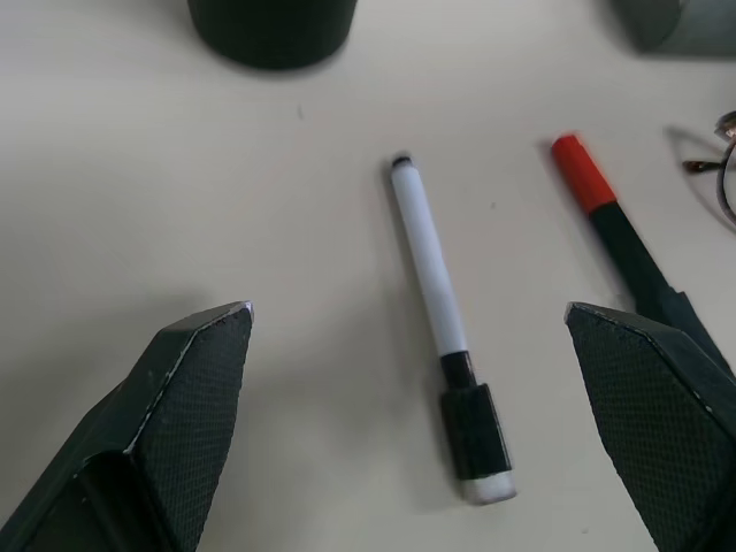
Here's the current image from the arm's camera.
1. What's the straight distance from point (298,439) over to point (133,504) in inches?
The distance is about 2.3 inches.
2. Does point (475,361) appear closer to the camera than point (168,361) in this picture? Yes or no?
no
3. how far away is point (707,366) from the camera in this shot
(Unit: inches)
Point (707,366) sits about 2.7 inches away.
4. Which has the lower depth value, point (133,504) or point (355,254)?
Looks like point (133,504).
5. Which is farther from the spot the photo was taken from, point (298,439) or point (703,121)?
It's point (703,121).
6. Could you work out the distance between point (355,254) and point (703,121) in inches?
I get 7.2 inches.
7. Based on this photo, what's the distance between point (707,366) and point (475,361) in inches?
2.9 inches
